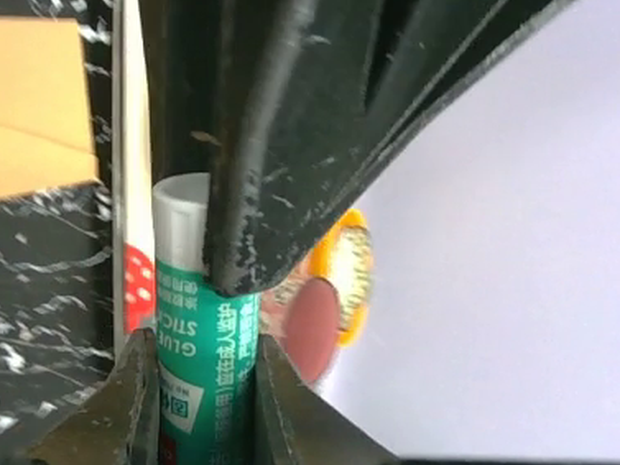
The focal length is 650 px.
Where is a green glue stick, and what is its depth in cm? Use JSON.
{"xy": [206, 413], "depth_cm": 11.6}
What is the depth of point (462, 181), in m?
0.678
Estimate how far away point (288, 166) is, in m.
0.096
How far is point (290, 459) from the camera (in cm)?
7.5
